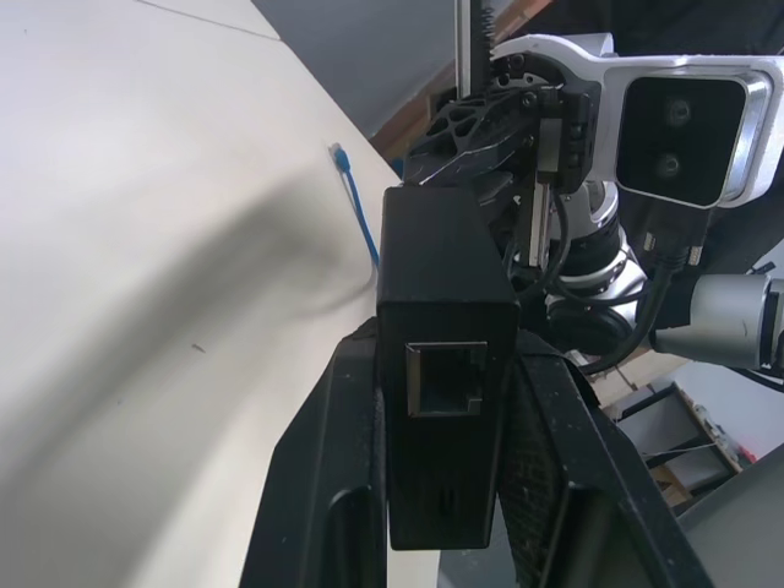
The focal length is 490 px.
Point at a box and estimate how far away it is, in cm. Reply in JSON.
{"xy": [444, 369], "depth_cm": 7.1}
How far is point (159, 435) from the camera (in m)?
0.18
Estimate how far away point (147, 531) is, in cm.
15.4
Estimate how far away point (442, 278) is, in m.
0.07
